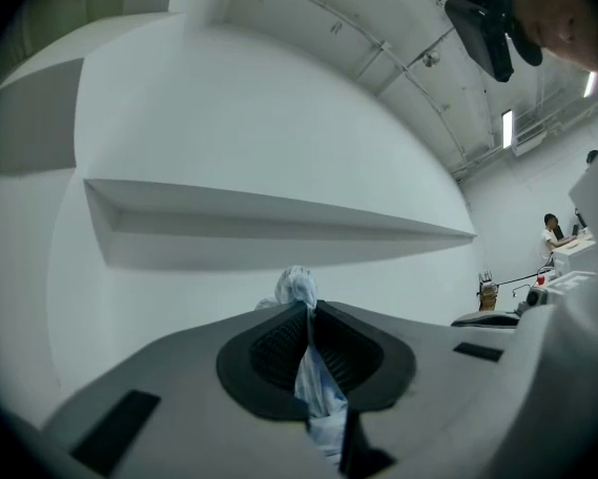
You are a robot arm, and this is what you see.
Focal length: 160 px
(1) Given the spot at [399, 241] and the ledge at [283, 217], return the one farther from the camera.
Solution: the spot at [399, 241]
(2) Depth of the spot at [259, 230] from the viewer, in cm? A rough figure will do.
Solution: 44 centimetres
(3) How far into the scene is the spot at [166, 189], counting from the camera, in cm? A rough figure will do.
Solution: 24 centimetres
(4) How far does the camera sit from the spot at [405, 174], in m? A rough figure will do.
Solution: 0.72 metres
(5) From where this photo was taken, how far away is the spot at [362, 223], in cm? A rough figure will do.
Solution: 56 centimetres
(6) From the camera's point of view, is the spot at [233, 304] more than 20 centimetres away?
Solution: yes
